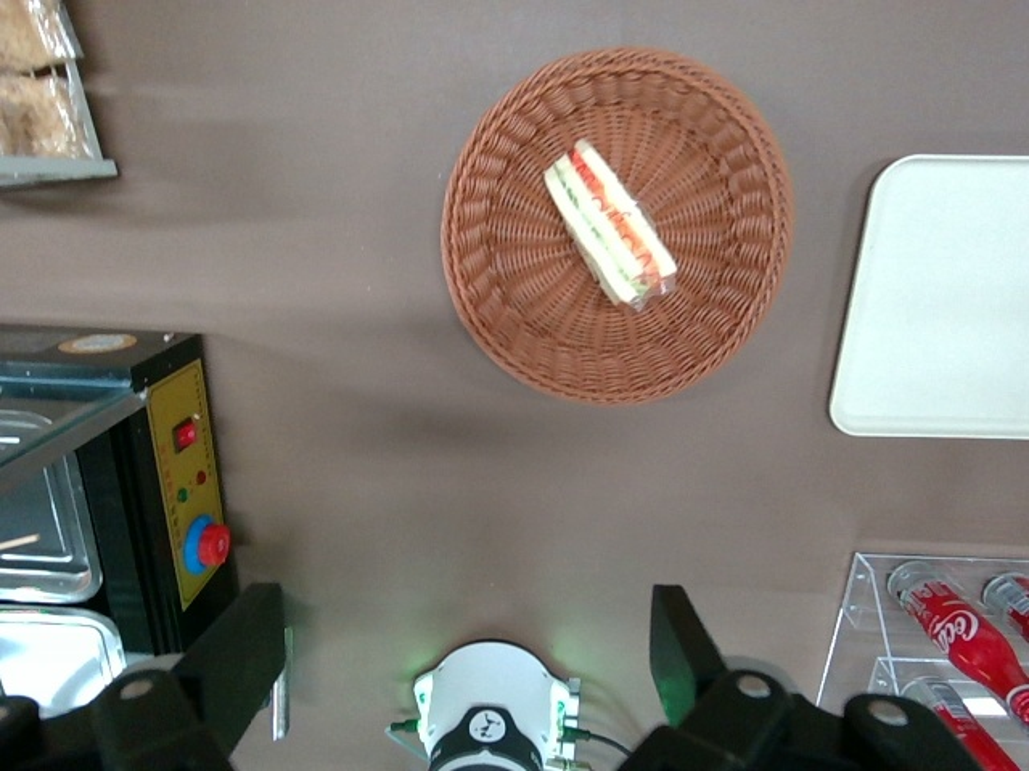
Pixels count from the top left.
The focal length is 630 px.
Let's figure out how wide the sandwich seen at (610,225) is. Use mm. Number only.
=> 53
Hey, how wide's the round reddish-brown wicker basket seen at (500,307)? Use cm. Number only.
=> 29.0
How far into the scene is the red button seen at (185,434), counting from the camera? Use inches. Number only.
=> 23.4
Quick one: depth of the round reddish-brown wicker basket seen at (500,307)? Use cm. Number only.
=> 58.1
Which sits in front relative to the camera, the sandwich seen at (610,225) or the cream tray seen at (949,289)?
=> sandwich
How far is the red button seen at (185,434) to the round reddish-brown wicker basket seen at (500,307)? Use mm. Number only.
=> 325
